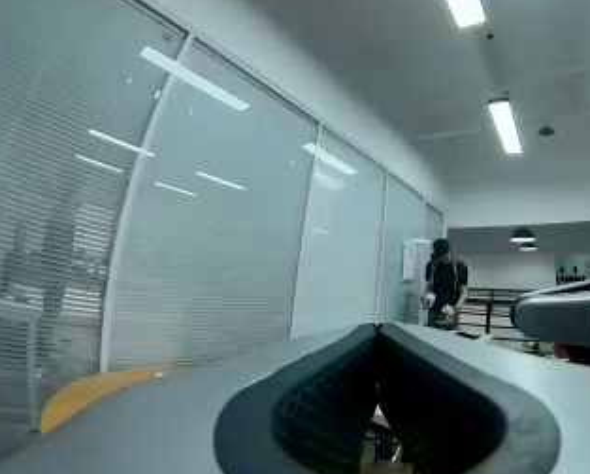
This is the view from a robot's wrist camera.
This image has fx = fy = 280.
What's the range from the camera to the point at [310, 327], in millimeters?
2216 millimeters.
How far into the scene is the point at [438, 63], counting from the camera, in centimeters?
265.5 centimeters.
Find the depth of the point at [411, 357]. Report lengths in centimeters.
8.5 centimeters.
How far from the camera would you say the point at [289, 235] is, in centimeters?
207.3 centimeters.
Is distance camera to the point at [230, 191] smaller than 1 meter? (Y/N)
N.
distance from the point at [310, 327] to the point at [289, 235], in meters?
0.740 meters.
